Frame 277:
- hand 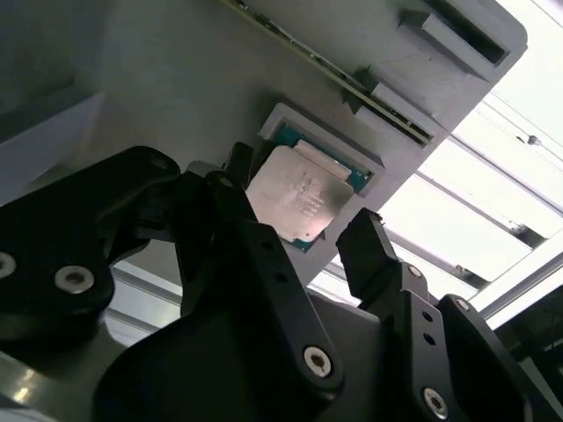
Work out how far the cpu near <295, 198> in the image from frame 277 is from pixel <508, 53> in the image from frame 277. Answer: ~9.7 cm.
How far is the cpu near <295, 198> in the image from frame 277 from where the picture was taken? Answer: ~16.3 cm.
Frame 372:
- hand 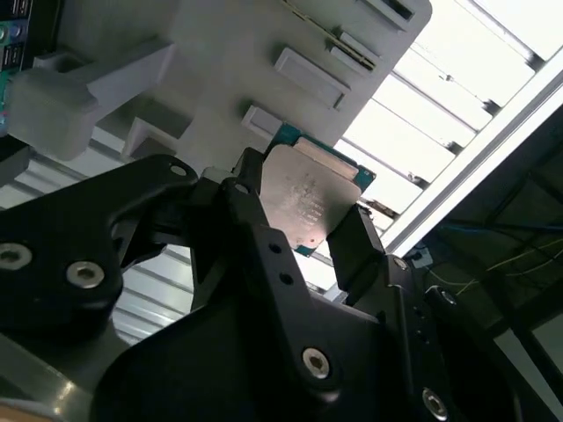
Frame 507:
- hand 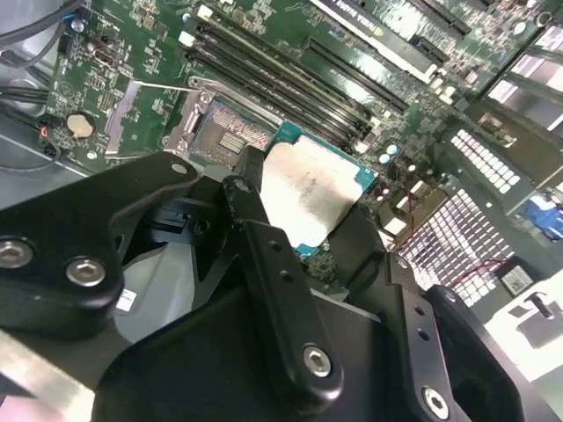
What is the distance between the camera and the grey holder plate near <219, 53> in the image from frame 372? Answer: ~25.1 cm.
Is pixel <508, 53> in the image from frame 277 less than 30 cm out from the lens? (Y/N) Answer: Y.
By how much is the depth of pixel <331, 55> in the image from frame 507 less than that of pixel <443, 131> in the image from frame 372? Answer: 4.0 cm.
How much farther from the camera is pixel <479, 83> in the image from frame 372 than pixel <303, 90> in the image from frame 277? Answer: 11.3 cm.
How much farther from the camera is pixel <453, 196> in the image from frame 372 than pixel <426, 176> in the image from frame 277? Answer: 13.7 cm.
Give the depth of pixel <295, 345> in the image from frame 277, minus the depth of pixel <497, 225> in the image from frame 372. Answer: -116.1 cm.
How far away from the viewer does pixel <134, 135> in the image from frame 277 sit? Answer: ~16.6 cm.
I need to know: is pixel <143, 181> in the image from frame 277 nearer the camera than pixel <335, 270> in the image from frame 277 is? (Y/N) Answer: Y.
